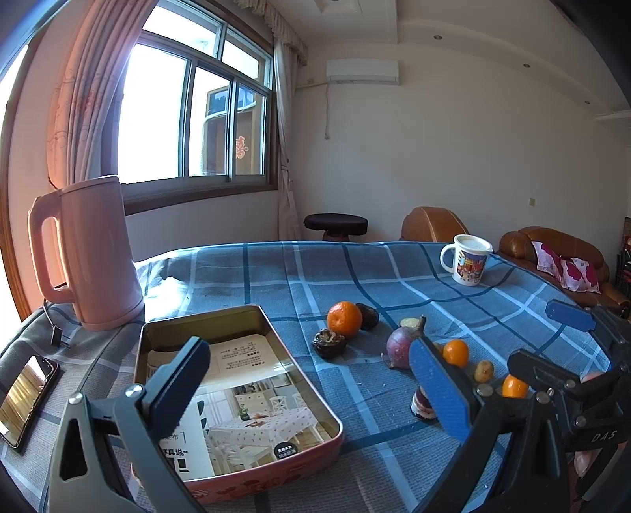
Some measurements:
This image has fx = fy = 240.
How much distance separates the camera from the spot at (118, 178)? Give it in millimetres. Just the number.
269

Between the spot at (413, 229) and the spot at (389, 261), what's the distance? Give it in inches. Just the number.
54.2

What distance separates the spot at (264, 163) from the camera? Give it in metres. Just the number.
2.192

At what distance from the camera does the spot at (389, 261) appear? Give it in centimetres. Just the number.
51.0

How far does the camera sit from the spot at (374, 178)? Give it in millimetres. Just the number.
2348

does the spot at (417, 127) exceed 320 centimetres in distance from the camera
no

